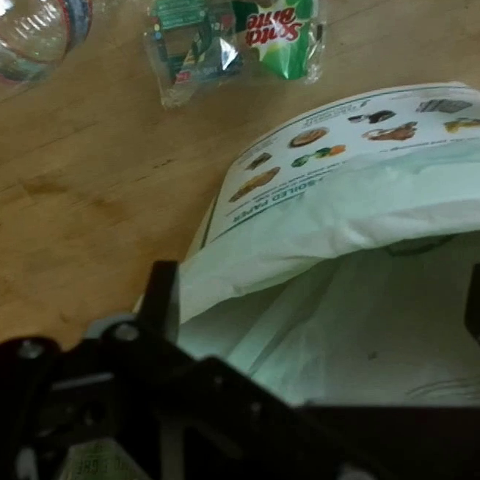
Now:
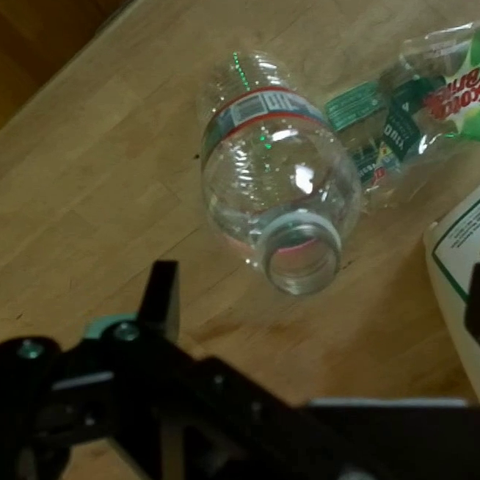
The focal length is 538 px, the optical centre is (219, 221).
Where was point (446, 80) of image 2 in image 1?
[259, 9]
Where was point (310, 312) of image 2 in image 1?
[129, 197]
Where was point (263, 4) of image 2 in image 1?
out of view
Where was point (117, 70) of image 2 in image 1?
out of view
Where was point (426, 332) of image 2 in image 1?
hidden
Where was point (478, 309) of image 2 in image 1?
on the gripper
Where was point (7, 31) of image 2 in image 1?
out of view
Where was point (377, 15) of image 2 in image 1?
out of view
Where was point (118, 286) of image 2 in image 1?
out of view
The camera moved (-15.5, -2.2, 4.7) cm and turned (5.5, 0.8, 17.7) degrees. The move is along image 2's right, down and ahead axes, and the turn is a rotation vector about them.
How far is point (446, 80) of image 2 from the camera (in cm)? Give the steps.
Same point in image 1: (259, 9)
Lens distortion: small
Without the rotation = (259, 9) rotated by (-5.5, -0.8, -17.7) degrees = (194, 65)
Disparity in x = 194 - 446 = -252 px
Pixels from centre = 194 - 219 = -25 px
Depth = (focal length * move right - pixels from centre * move ahead) / disparity = (538 * (-15.5) - (-25) * 4.7) / (-252) = (-8339 - (-117.5)) / (-252) = -8221.5 / (-252) = 32.6 cm
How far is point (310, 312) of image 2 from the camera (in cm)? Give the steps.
Same point in image 1: (129, 197)
Lens distortion: small
Without the rotation = (129, 197) rotated by (-5.5, -0.8, -17.7) degrees = (126, 278)
Disparity in x = 126 - 310 = -184 px
Pixels from centre = 126 - 219 = -93 px
Depth = (focal length * move right - pixels from centre * move ahead) / disparity = (538 * (-15.5) - (-93) * 4.7) / (-184) = (-8339 - (-437.1)) / (-184) = -7901.9 / (-184) = 42.9 cm
